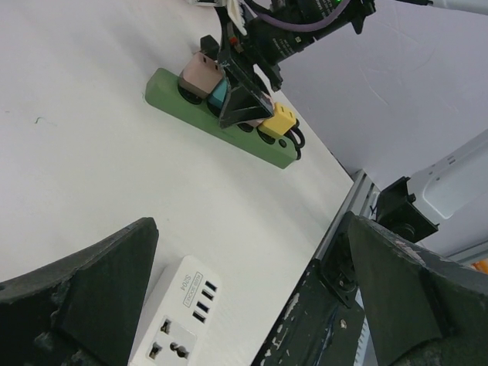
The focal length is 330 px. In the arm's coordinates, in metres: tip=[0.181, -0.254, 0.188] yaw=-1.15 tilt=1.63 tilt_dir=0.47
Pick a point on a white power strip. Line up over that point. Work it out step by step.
White power strip: at (180, 310)
Where the gripper would land: (105, 335)
Gap right in the image ≈ 0.043 m
Gap up in the image ≈ 0.020 m
Image right, in the arm's axes = (cos(yaw), sin(yaw)) = (cos(-1.15), sin(-1.15)) = (0.408, -0.913)
Image up, in the arm's axes = (-sin(yaw), cos(yaw)) = (0.913, 0.408)
Move = gap right × image right + gap up × image up = 0.043 × (0.408, -0.913) + 0.020 × (0.913, 0.408) = (0.036, -0.031) m
New position = tip + move = (0.181, -0.254) + (0.036, -0.031) = (0.217, -0.285) m
Length of the move = √(0.036² + (-0.031)²) = 0.048 m
Lined up to begin with (within 0.02 m)? 0.048 ≥ 0.02, so no
